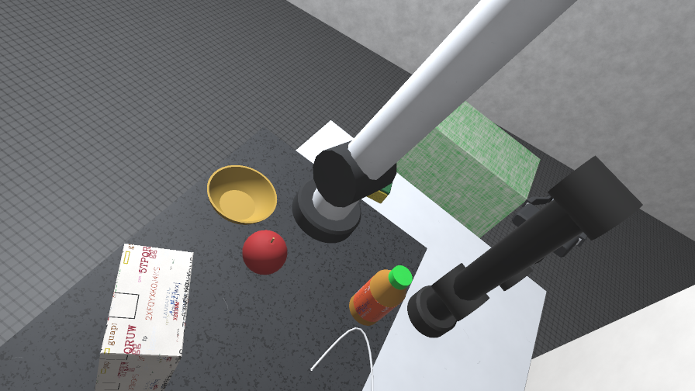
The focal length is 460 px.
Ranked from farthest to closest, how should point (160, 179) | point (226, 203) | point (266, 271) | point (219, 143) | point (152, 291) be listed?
point (219, 143)
point (160, 179)
point (226, 203)
point (266, 271)
point (152, 291)

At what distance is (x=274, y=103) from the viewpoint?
7.145 ft

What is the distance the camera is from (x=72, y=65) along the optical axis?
5.900 ft

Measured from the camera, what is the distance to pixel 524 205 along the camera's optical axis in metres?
0.91

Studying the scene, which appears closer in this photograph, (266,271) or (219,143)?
(266,271)

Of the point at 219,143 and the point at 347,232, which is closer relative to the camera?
the point at 347,232

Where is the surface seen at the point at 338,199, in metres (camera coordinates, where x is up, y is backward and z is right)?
(-0.006, -0.663, -0.013)

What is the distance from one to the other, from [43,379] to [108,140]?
4.502ft

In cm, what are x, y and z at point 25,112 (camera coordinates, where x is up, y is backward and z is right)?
(28.8, -159.7, -111.0)

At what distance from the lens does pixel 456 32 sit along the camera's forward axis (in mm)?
484

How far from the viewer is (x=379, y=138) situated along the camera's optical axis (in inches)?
23.28

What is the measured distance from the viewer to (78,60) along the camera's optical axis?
182.5cm

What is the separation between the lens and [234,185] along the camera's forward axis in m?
0.72

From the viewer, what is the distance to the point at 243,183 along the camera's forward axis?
2.377ft

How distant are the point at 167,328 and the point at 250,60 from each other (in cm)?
207.3

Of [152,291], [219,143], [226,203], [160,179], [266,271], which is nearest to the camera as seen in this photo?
[152,291]

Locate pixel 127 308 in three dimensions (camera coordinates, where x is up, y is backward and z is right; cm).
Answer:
(-9.6, -39.2, -18.6)

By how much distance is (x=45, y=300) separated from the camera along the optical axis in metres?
1.29

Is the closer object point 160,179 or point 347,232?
point 347,232

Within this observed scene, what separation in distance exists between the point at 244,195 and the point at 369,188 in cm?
20.3

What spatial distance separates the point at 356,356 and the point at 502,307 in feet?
1.06

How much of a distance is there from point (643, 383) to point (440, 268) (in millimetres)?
354

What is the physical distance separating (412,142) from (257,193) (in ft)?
0.90
